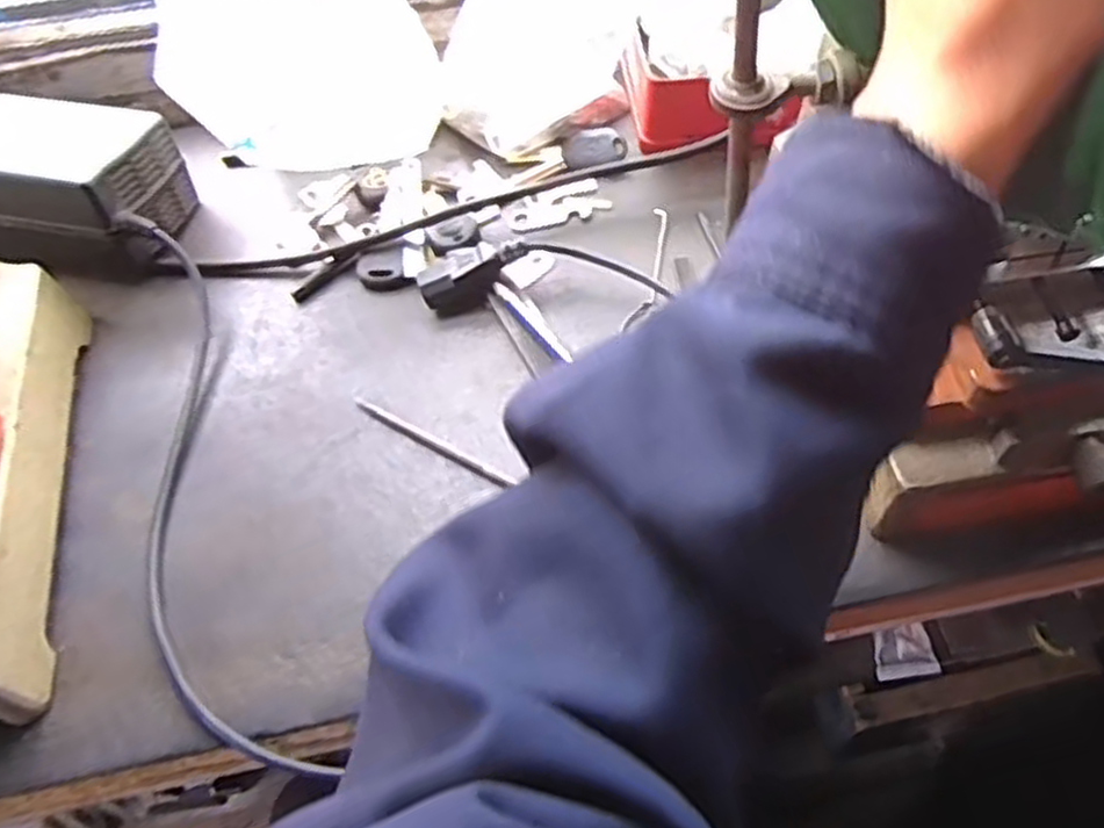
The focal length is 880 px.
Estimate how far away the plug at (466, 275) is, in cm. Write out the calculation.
Endpoints: (424, 301), (527, 247)
Actual span: about 6.2 cm
Span in pixels = sqrt((527 - 424)^2 + (301 - 247)^2) = 116 px
Distance from the camera = focal length * actual span / span in pixels = 880 * 6.2 / 116 = 47.0 cm
